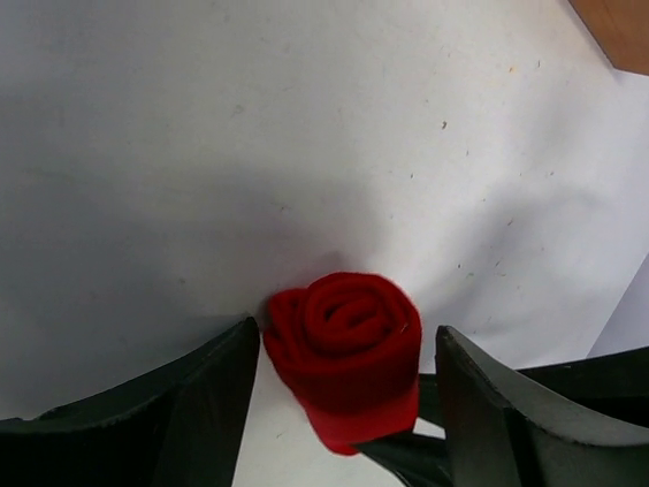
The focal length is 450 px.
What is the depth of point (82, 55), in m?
0.085
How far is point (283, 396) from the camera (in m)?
0.185
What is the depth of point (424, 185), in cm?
18.3
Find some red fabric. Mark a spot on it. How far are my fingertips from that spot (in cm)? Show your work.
Where the fingertips would meet: pixel (345, 332), depth ≈ 14.9 cm
Red fabric: pixel (343, 336), depth ≈ 13.8 cm
Ahead = object depth − fingertip depth = 13.8 − 14.9 = -1.1 cm
Right of the fingertips ≈ 0.0 cm
Down from the fingertips ≈ 0.0 cm
Distance = √(ahead² + right² + down²) = √((-1.1)² + 0.0² + 0.0²) = 1.1 cm
